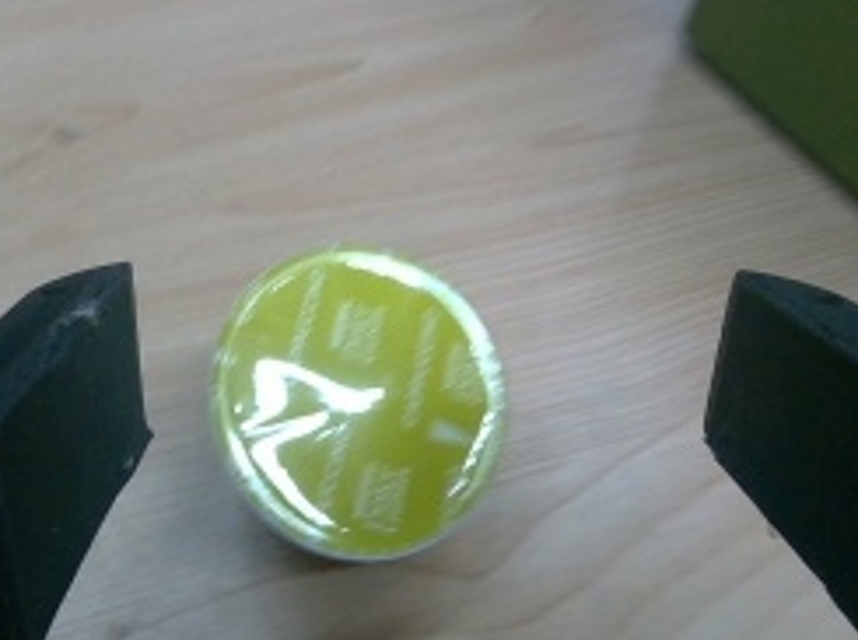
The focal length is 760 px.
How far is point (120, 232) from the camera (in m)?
0.20
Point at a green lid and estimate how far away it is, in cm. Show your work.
Pixel: (358, 400)
Edges: (358, 253), (358, 557)
Size in pixels = 557 - 253 = 304 px
Physical size ≈ 5.4 cm
Distance from the camera = focal length · physical size / size in pixels = 760 · 5.4 / 304 = 13.5 cm
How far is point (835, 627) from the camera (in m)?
0.14
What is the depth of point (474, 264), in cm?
19.2
